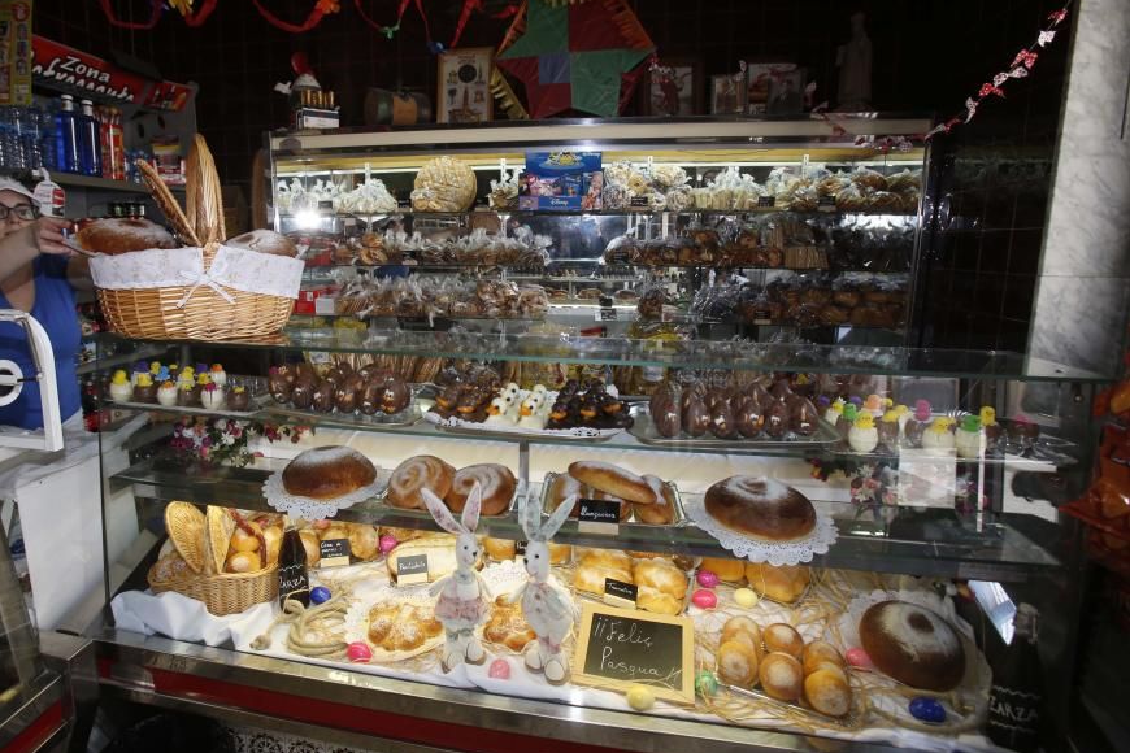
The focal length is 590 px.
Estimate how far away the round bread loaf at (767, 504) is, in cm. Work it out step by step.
Edges: (703, 495), (816, 520)
True span ≈ 31.9 cm
Span in pixels = √((816 − 703)² + (520 − 495)²) = 116 px
Depth = focal length × true span ÷ span in pixels = 590 × 31.9 ÷ 116 = 162.2 cm
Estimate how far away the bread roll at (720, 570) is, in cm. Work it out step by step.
Edges: (699, 567), (745, 571)
True span ≈ 16.0 cm
Span in pixels = √((745 − 699)² + (571 − 567)²) = 46 px
Depth = focal length × true span ÷ span in pixels = 590 × 16.0 ÷ 46 = 205.2 cm
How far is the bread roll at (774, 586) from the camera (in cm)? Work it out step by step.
Edges: (745, 577), (810, 581)
True span ≈ 21.6 cm
Span in pixels = √((810 − 745)² + (581 − 577)²) = 65 px
Depth = focal length × true span ÷ span in pixels = 590 × 21.6 ÷ 65 = 196.1 cm
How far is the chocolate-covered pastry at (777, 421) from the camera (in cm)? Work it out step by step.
Edges: (777, 399), (777, 438)
True span ≈ 11.8 cm
Span in pixels = 438 − 399 = 39 px
Depth = focal length × true span ÷ span in pixels = 590 × 11.8 ÷ 39 = 178.5 cm
